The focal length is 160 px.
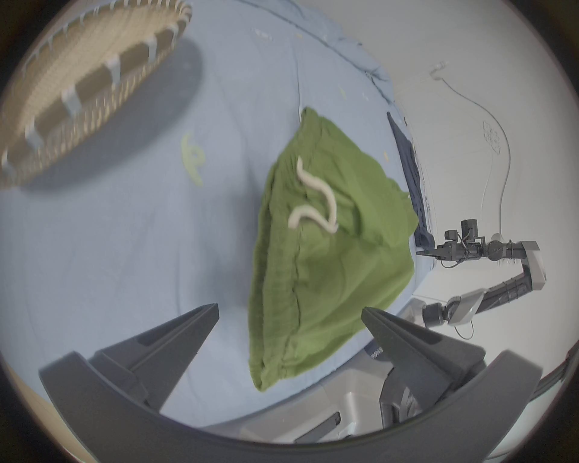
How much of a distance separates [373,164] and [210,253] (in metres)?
0.260

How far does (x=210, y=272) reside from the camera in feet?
0.394

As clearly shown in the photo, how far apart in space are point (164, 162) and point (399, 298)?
0.551 metres

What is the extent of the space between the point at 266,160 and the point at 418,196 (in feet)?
2.370

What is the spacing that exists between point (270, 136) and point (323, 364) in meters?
0.312

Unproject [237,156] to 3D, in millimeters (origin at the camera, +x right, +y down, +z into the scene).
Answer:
(-53, -74, 142)

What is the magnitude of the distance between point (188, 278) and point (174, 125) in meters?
0.138

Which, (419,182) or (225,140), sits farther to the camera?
(419,182)

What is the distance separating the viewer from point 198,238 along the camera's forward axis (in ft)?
0.386

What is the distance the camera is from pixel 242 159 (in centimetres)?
14.5

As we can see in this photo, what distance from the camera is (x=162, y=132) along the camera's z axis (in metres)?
0.100

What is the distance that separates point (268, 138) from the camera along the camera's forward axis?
164 mm

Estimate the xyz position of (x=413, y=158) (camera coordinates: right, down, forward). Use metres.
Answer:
(0.631, -0.374, 0.628)

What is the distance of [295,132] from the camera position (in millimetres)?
189

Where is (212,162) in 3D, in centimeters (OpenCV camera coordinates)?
(-7.2, -6.3, 12.8)

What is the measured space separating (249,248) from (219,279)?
3.9 cm

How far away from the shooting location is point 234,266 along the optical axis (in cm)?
13.2

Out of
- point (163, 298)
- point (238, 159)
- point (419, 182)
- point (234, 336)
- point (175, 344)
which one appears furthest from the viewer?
point (419, 182)

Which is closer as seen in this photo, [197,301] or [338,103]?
[197,301]

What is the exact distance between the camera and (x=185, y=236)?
112mm

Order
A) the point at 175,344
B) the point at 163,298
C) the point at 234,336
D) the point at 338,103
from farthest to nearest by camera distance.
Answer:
the point at 338,103
the point at 234,336
the point at 163,298
the point at 175,344

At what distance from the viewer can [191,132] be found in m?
0.116
